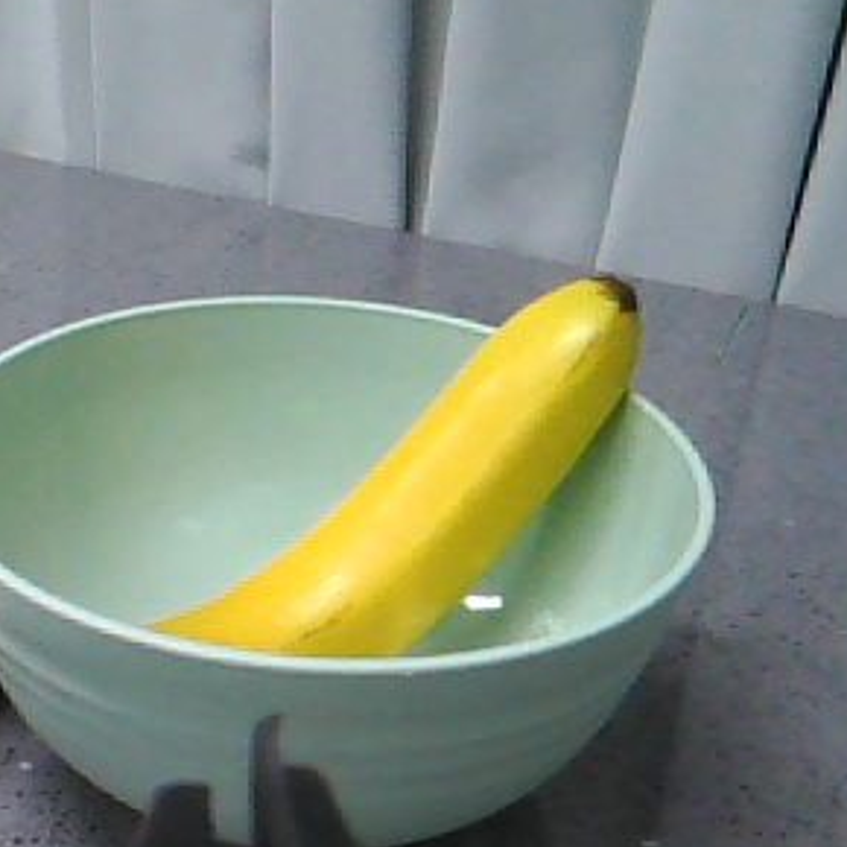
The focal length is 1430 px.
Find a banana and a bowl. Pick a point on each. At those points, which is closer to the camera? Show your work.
Banana: pixel (363, 585), depth: about 37.9 cm
Bowl: pixel (129, 457), depth: about 44.8 cm
Compare the depths: 37.9 < 44.8
Answer: banana
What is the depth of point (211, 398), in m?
0.457
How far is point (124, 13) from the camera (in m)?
0.828
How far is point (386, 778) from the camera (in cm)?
30.9
